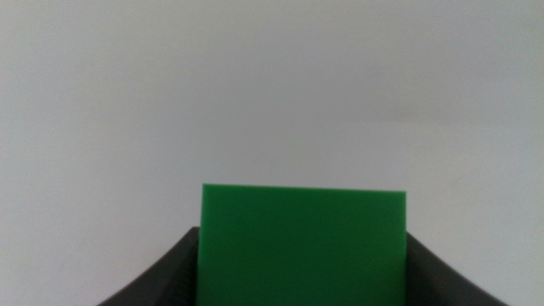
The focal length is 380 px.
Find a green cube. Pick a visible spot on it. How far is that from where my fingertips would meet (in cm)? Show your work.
Where the fingertips would meet: pixel (293, 254), depth: about 11.9 cm
Green cube: pixel (303, 246), depth: about 10.3 cm
Ahead = object depth - fingertip depth = 10.3 - 11.9 = -1.6 cm
Right of the fingertips: about 0.2 cm
Down from the fingertips: about -0.6 cm
Straight-line distance = sqrt(ahead^2 + right^2 + down^2) = sqrt((-1.6)^2 + 0.2^2 + (-0.6)^2) = 1.7 cm
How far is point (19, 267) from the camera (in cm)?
26.1
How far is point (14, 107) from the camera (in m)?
0.28
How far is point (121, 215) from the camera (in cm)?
26.6
